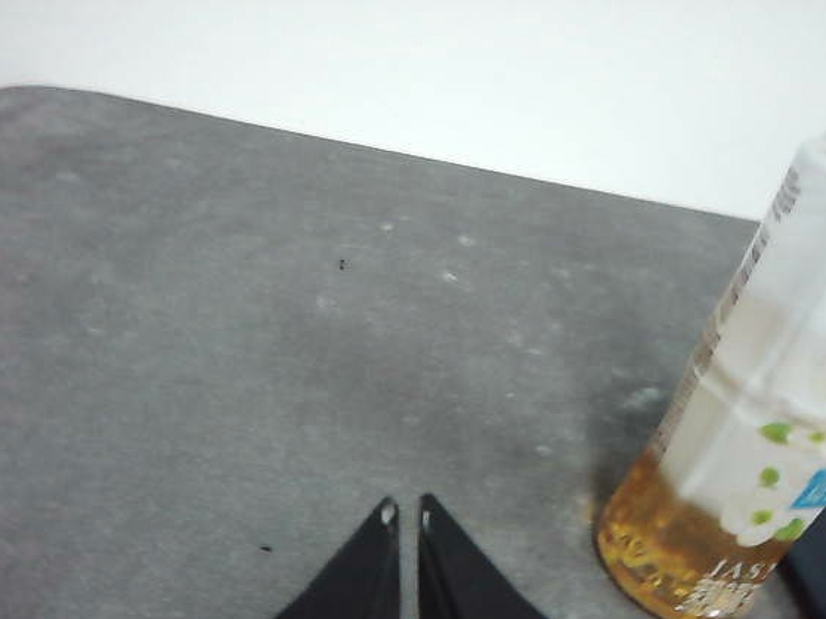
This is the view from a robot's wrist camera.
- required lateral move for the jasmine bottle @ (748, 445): right
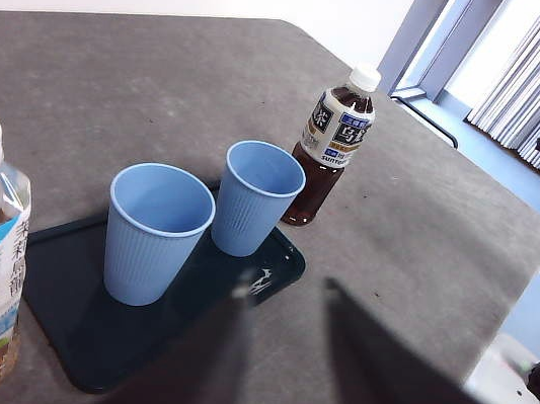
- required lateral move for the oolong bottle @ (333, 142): right
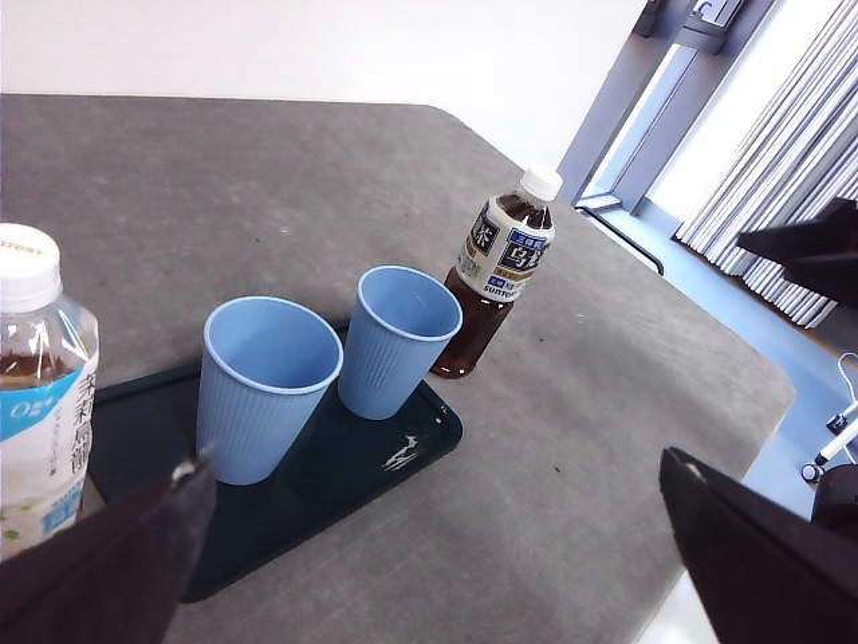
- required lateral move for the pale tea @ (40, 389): left
